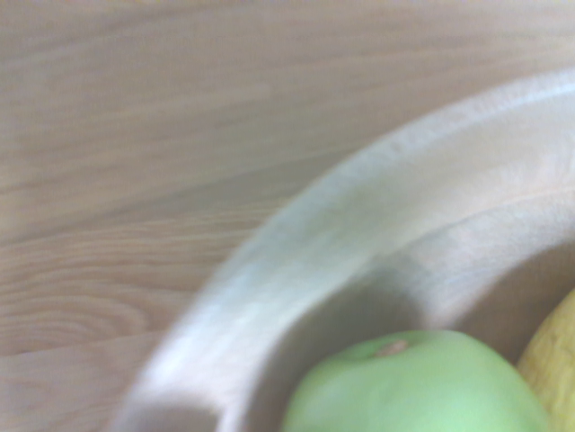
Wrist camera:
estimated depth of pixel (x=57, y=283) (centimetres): 25.8
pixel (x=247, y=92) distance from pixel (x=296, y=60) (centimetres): 2.8
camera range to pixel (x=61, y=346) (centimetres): 25.5
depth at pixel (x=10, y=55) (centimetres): 26.4
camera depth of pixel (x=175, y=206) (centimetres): 25.9
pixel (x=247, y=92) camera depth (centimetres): 26.2
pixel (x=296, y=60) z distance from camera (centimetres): 26.3
